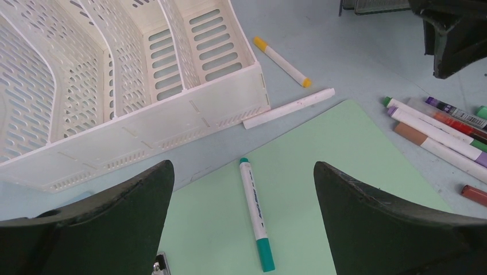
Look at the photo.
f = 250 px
Would choosing the white marker at (301, 79) be an error if the request was for whichever of the white marker at (301, 79) and the purple marker at (459, 114) is further left in the image? Answer: No
After swapping the purple marker at (459, 114) with the white marker at (301, 79), is the white marker at (301, 79) on the left or right side of the purple marker at (459, 114), as seen by the camera? Answer: Right
